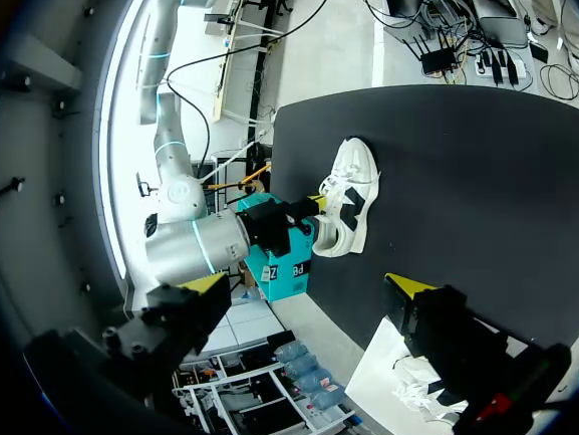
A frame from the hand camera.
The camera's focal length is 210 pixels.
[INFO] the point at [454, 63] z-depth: 0.567 metres
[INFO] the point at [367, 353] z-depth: 0.325 metres
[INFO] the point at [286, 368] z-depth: 2.146 metres
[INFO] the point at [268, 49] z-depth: 2.674 metres
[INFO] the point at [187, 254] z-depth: 0.303 metres
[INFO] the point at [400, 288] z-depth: 0.082 metres
